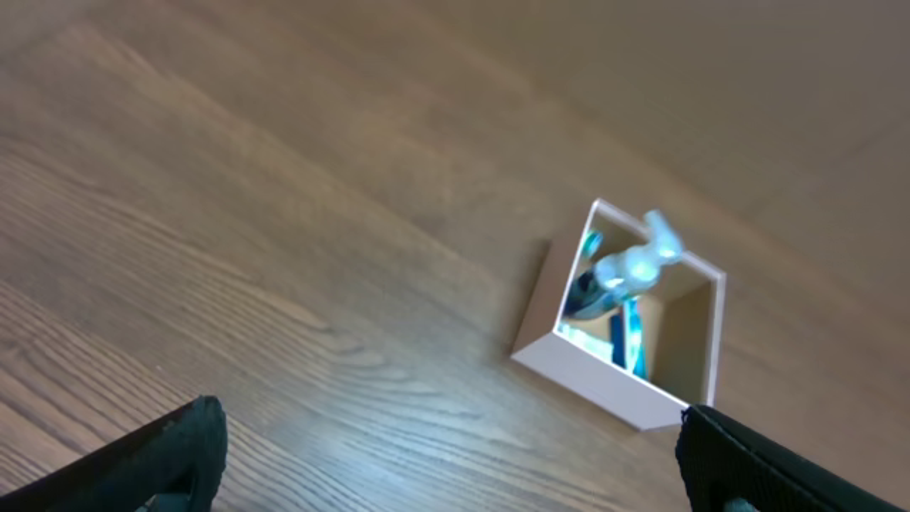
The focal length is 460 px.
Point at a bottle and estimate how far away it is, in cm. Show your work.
Position in the image: (623, 275)
Edges: (605, 256), (639, 292)
Size in the image = sqrt((639 - 605)^2 + (292 - 256)^2) = 50 px
Actual size: about 5.2 cm
Depth = focal length * actual size / size in the image = 460 * 5.2 / 50 = 47.8 cm
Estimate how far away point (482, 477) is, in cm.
46.5
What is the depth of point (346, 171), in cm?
57.1
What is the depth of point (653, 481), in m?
0.523
